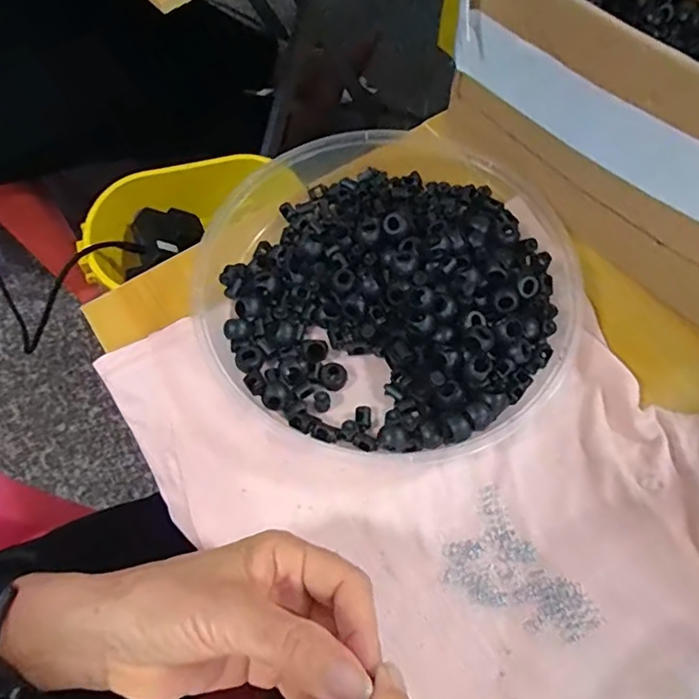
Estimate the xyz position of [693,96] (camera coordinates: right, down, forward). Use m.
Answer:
(0.166, -0.122, 0.269)

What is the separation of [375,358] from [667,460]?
18.1 centimetres

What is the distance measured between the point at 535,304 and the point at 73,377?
80.2 cm

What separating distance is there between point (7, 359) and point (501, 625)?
910 millimetres

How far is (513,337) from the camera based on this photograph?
328 millimetres

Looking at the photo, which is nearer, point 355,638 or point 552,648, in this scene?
point 355,638

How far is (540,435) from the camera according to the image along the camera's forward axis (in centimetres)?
33.3

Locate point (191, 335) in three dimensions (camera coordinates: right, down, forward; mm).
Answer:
(-103, -9, 365)

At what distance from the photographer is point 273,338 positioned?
351 millimetres

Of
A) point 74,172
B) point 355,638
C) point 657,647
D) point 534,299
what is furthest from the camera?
point 74,172

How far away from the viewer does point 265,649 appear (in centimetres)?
20.6

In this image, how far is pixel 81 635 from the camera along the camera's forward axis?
0.741 feet

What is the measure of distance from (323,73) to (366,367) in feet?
3.066

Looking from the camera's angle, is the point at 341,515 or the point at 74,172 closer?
the point at 341,515

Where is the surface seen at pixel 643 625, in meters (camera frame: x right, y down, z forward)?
(0.152, 0.143, 0.289)

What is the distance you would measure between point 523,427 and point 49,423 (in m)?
0.793

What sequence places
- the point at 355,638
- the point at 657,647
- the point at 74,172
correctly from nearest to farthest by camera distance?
the point at 355,638
the point at 657,647
the point at 74,172

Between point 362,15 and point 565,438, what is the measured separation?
3.314 ft

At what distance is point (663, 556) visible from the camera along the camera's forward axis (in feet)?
0.998

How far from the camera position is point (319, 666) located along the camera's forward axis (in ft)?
0.663

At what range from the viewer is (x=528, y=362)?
332 mm

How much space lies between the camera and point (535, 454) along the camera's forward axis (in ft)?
1.077

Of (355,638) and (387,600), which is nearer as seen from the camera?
(355,638)
